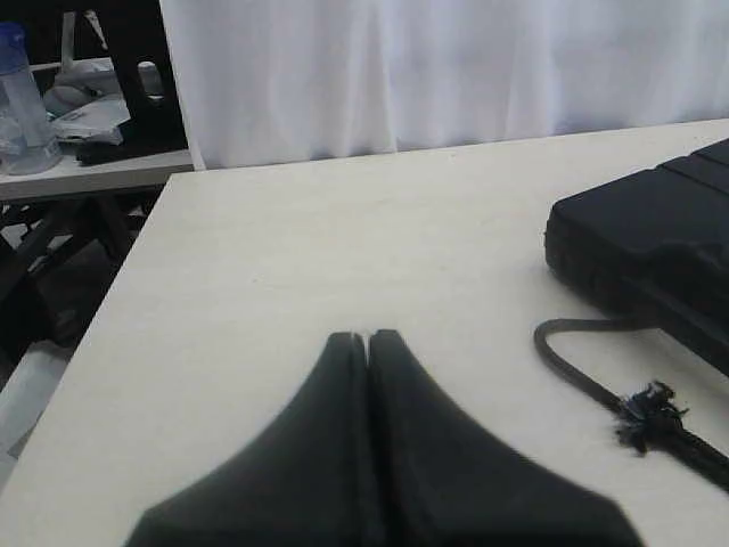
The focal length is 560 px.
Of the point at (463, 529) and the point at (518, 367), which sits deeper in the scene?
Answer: Of the two, the point at (463, 529) and the point at (518, 367), the farther is the point at (518, 367).
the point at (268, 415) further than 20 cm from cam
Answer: Yes.
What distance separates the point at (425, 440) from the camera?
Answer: The z-distance from the camera to the point at (425, 440) is 7.3 cm.
